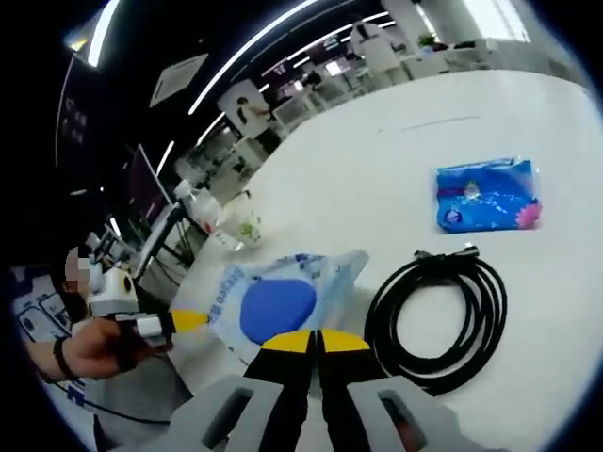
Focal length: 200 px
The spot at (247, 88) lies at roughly 3.2 m from the camera.
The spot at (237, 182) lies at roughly 4.0 m from the camera.
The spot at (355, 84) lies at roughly 2.4 m from the camera.
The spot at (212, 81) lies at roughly 2.9 m from the camera.
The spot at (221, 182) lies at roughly 4.1 m from the camera.
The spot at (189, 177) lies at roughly 4.2 m from the camera.
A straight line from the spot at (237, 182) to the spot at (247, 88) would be 2.1 m long.
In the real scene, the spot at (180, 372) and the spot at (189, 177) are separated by 5.1 m, point to point.
